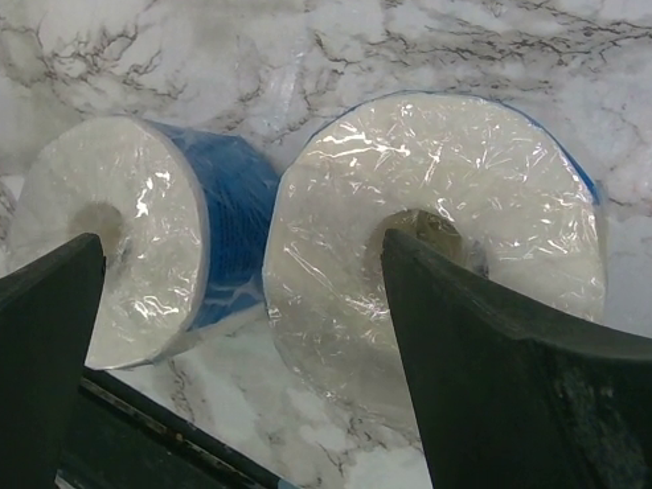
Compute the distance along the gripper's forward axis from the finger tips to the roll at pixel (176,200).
4.5 centimetres.
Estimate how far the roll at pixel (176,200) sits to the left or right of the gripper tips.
Left by 2.7 centimetres.
